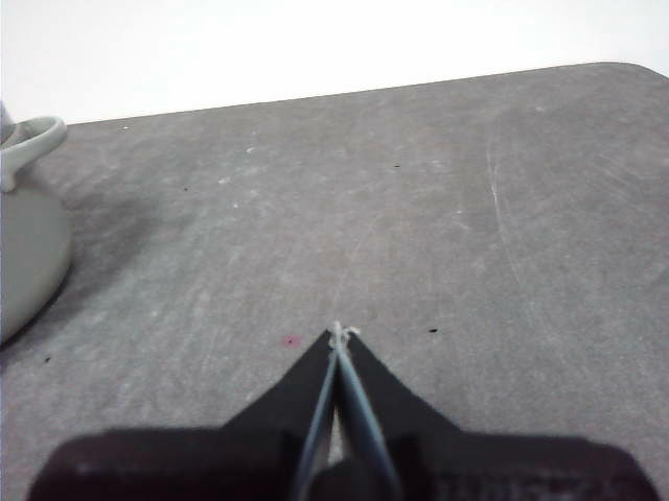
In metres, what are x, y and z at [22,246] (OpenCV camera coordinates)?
(-0.208, -0.001, 0.307)

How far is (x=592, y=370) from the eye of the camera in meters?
0.25

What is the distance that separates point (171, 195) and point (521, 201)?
338mm

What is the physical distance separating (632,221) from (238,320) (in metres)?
0.30

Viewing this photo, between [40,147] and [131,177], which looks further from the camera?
[131,177]

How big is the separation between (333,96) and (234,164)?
247 mm

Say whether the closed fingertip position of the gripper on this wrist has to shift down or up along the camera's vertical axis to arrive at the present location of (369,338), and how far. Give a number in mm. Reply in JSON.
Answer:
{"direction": "down", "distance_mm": 29}

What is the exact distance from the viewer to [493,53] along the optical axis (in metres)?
0.69

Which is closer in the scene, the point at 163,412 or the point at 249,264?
the point at 163,412

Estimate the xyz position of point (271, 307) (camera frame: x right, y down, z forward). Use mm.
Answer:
(-49, 40, 323)

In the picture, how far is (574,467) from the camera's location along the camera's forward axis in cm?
5.4

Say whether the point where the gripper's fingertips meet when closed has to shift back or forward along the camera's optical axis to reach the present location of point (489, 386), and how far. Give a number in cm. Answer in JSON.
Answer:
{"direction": "forward", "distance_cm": 11.7}

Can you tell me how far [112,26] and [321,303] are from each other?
1.891ft

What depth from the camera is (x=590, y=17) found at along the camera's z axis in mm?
657

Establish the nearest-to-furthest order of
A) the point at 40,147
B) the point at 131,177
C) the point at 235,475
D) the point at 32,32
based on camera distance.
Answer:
the point at 235,475 < the point at 40,147 < the point at 131,177 < the point at 32,32

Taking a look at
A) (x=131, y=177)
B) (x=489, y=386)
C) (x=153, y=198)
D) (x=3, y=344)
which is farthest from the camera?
(x=131, y=177)

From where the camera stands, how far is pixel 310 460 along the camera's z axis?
0.09 m

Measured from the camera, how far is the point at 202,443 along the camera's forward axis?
2.17 inches

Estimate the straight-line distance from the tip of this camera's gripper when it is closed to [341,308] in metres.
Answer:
0.18

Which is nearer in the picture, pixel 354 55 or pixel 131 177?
pixel 131 177

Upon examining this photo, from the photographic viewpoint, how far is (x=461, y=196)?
41.9cm

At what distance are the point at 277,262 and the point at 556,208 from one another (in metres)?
0.23

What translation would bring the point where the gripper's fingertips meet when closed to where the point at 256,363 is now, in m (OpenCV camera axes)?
(-0.051, 0.043, 0.149)

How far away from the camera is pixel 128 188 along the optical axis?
20.22 inches

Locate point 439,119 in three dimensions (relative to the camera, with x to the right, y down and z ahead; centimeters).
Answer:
(11.9, -16.0, 58.1)

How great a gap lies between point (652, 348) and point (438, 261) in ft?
0.46

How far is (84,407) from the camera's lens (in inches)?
10.62
